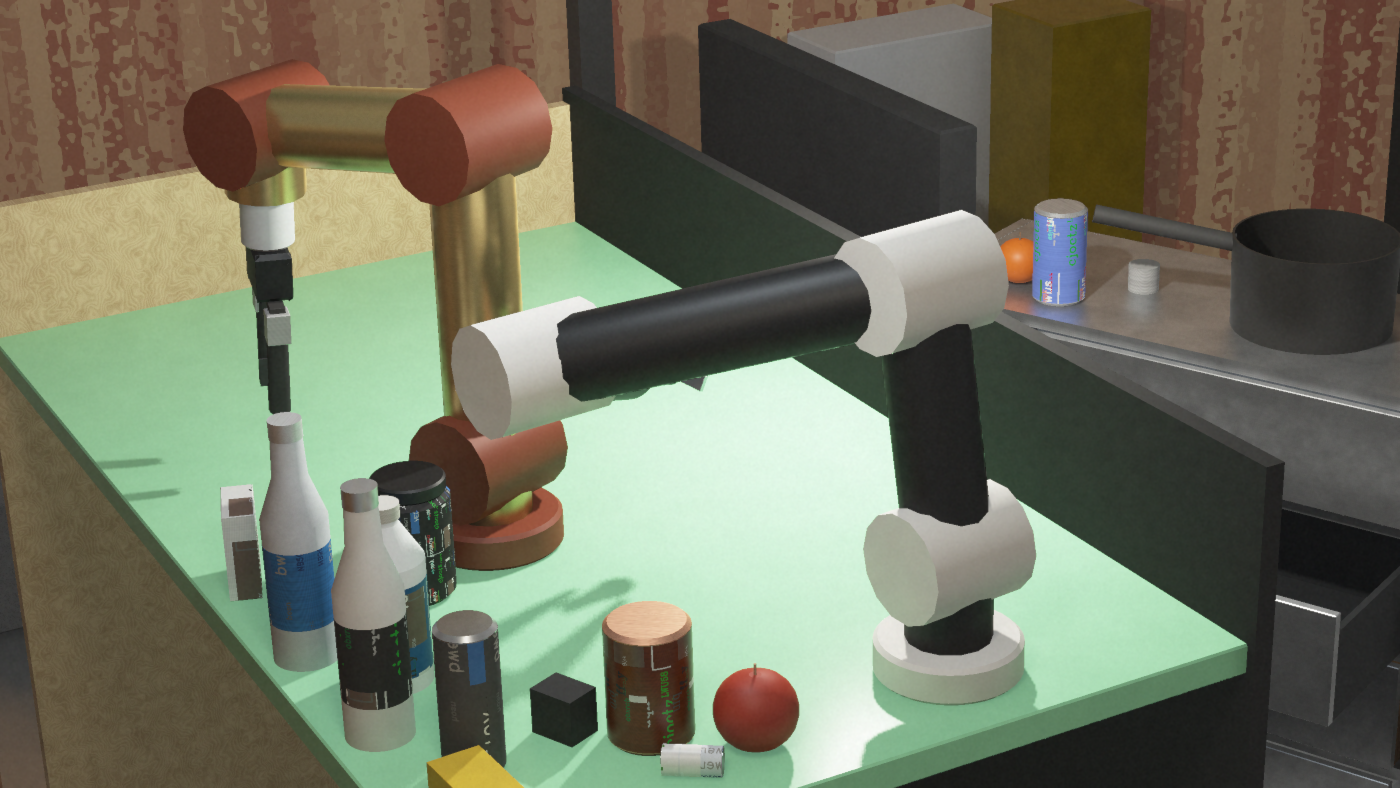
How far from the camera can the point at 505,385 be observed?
2156 mm

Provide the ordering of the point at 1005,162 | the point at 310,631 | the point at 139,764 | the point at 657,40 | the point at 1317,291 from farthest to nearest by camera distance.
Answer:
1. the point at 657,40
2. the point at 1005,162
3. the point at 139,764
4. the point at 1317,291
5. the point at 310,631

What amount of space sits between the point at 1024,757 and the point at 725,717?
0.643 m

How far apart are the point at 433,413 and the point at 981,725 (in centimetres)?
86.8

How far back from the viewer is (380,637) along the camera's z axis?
6.950 ft

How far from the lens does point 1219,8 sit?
5384 millimetres

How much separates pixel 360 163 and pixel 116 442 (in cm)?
53.7

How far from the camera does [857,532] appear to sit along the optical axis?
2.514m

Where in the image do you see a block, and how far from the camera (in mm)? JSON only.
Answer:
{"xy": [564, 709], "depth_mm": 2146}

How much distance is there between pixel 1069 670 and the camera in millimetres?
2252

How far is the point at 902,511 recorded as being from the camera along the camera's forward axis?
217.8 centimetres

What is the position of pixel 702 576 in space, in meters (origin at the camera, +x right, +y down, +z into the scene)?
(0.002, 0.172, 2.437)

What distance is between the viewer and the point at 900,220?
11.899ft

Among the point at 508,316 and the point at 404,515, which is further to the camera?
the point at 404,515

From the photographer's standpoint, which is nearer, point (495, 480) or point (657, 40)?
point (495, 480)

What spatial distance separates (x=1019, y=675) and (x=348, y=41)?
3.217 meters

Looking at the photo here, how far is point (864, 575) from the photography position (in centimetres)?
242.9

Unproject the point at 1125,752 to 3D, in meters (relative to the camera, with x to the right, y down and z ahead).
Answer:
(0.410, 0.346, 2.496)

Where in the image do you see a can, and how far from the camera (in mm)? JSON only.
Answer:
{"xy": [469, 683], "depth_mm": 2071}
